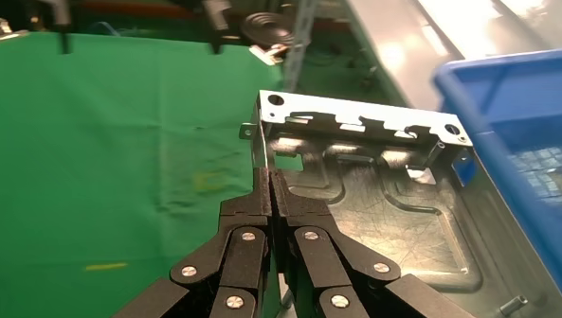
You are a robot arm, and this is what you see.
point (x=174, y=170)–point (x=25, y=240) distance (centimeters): 22.4
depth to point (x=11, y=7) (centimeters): 143.2
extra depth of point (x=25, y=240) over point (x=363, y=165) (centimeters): 28.1
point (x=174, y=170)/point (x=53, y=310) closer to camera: point (x=53, y=310)
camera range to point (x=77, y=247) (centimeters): 50.4
